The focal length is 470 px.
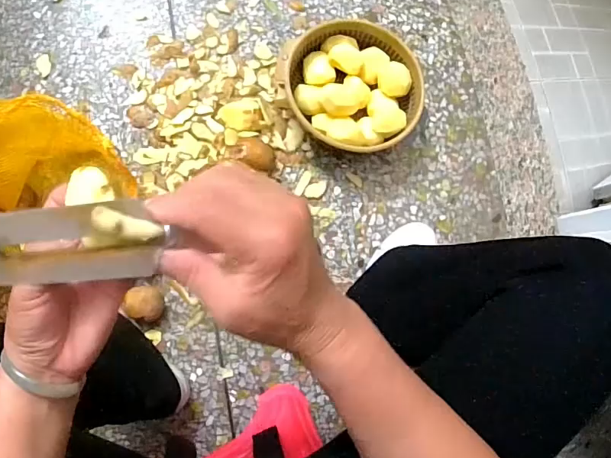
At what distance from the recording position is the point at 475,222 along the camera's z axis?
738mm

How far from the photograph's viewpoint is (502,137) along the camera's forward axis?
762 millimetres

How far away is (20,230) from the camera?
18.2 centimetres

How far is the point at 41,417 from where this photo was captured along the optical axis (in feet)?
0.816

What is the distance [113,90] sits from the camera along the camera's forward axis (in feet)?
2.249

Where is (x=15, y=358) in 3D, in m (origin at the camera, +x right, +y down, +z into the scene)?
(-0.173, 0.082, 0.239)

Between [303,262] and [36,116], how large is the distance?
1.668 ft

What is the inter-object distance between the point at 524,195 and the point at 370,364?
2.016ft

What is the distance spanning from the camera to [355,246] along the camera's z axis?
2.329 feet

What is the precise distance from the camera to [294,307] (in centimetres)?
24.2

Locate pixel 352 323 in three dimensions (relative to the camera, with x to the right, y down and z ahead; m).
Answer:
(0.029, 0.056, 0.274)

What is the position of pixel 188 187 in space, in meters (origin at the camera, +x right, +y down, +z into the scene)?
(-0.062, -0.022, 0.241)

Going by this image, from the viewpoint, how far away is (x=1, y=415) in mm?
236

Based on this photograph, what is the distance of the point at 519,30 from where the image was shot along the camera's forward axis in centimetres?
82.9
